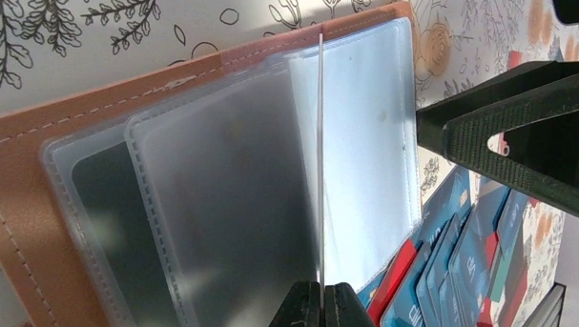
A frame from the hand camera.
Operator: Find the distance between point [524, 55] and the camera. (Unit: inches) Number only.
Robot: 12.0
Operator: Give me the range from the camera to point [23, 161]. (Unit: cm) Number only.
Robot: 7.6
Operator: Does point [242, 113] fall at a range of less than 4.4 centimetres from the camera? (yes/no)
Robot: no
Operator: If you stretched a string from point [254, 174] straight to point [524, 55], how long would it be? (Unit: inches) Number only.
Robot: 11.2
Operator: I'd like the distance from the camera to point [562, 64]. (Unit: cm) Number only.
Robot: 18.3
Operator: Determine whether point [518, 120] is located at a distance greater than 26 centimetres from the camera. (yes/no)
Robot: no
